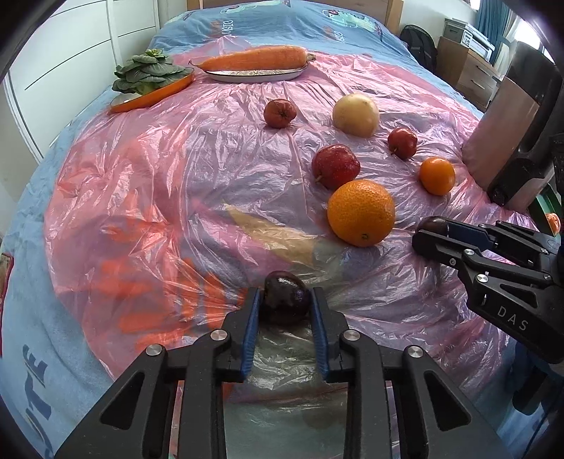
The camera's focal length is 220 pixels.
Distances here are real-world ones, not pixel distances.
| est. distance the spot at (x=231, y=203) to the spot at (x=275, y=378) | 0.111 m |
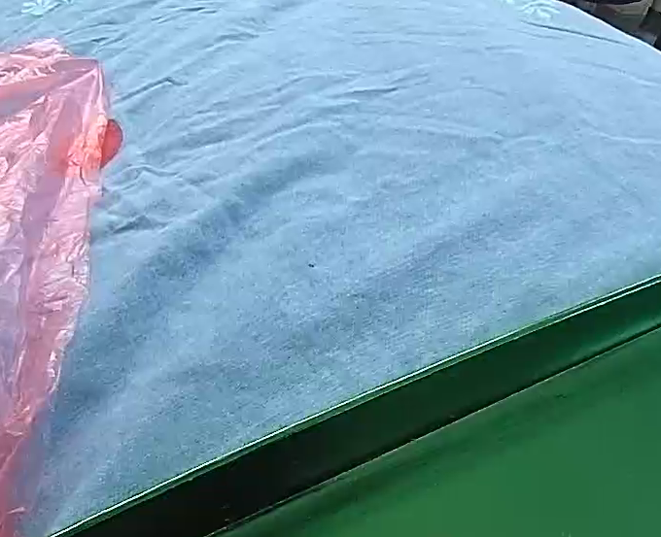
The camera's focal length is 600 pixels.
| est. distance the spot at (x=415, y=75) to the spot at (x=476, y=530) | 0.247 m |
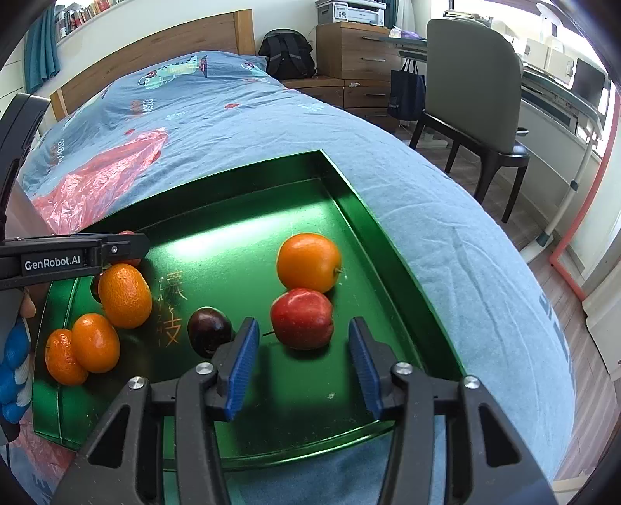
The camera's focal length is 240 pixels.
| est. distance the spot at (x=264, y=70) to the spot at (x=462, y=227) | 1.511 m |
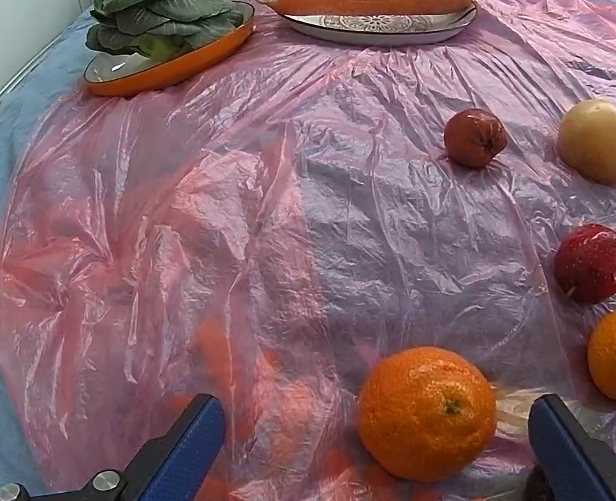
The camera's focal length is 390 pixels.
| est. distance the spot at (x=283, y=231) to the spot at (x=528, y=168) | 0.132 m |
